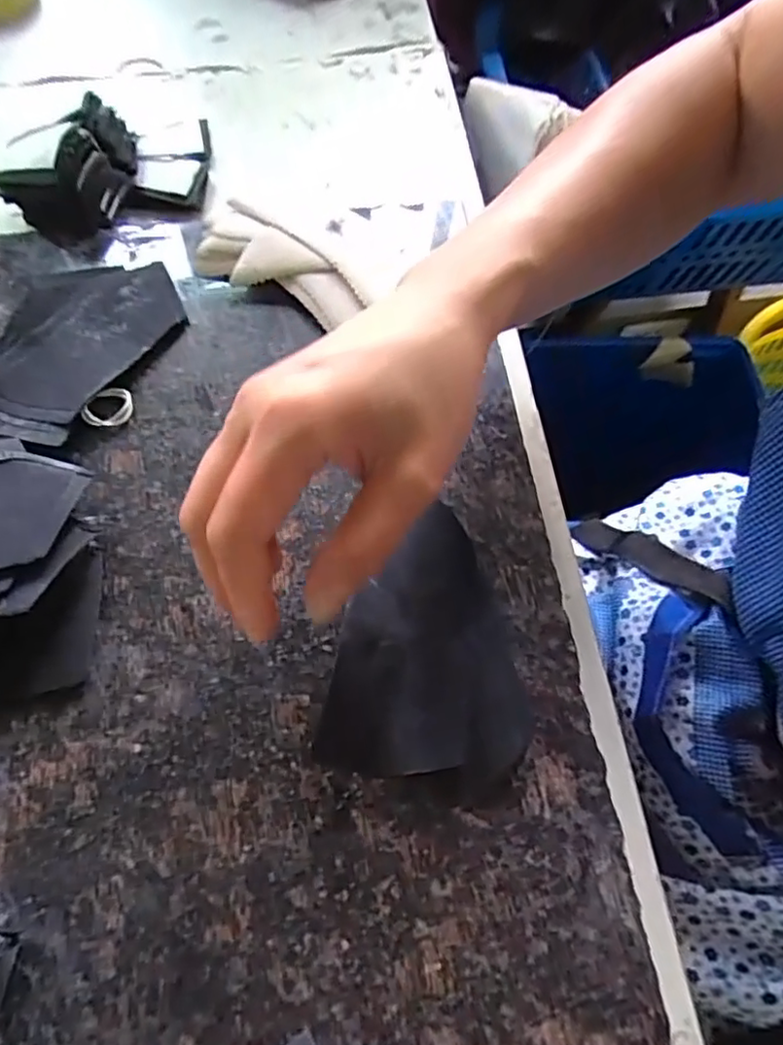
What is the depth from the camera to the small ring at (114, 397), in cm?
34.3
